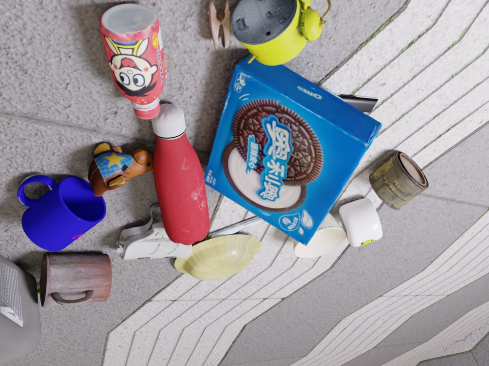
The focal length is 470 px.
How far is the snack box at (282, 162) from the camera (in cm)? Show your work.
Edge pixels: (234, 66), (368, 149)
Real span across the view ≈ 22.4 cm
Span in the image = √((368 - 234)² + (149 - 66)²) = 158 px
Depth = focal length · real span / span in the image = 470 · 22.4 / 158 = 66.6 cm
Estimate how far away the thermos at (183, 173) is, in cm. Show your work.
Edge pixels: (165, 103), (191, 244)
Real span across the view ≈ 21.5 cm
Span in the image = √((191 - 165)² + (244 - 103)²) = 143 px
Depth = focal length · real span / span in the image = 470 · 21.5 / 143 = 70.7 cm
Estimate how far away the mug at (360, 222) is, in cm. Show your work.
Edge pixels: (354, 200), (368, 243)
Real span across the view ≈ 9.7 cm
Span in the image = √((368 - 354)² + (243 - 200)²) = 45 px
Depth = focal length · real span / span in the image = 470 · 9.7 / 45 = 101.3 cm
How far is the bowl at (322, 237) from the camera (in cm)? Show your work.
Edge pixels: (298, 257), (339, 223)
Real span across the view ≈ 11.4 cm
Span in the image = √((339 - 298)² + (257 - 223)²) = 53 px
Depth = focal length · real span / span in the image = 470 · 11.4 / 53 = 101.1 cm
